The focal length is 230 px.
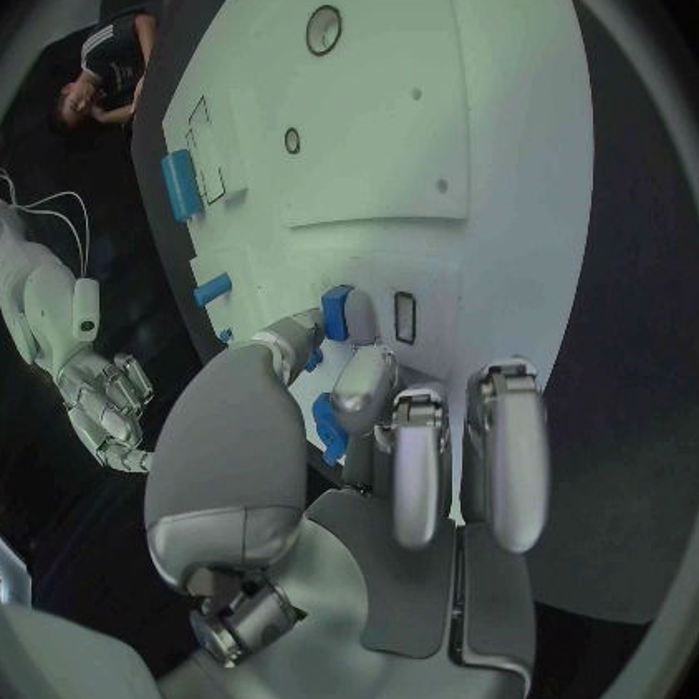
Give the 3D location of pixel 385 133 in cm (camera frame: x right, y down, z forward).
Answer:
(1.6, -7.2, 7.8)

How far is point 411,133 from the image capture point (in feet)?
0.239

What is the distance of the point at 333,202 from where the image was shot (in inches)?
4.25

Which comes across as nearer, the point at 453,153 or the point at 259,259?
the point at 453,153

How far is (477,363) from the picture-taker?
10.2 cm

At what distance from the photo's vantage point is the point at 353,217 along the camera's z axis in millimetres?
105

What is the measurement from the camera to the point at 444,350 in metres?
0.106

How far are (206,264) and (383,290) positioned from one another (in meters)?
0.228

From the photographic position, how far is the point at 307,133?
0.318 ft

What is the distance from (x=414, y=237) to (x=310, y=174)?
0.062 meters

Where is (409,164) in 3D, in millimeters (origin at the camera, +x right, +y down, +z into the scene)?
(25, -60, 79)

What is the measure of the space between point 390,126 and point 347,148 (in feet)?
0.075

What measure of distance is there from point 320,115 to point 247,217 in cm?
10.4

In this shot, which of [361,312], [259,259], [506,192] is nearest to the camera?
[506,192]

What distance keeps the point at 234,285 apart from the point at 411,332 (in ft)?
0.582

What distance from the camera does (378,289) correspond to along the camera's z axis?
11.5 cm

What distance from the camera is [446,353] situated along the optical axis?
10.7 cm

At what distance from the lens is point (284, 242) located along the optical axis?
151mm

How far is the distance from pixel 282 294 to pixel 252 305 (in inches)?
1.91

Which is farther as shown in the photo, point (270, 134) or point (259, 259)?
point (259, 259)

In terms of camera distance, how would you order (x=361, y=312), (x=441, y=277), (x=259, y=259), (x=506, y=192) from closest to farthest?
(x=506, y=192) → (x=441, y=277) → (x=361, y=312) → (x=259, y=259)

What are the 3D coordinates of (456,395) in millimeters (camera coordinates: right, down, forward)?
(59, 20, 117)
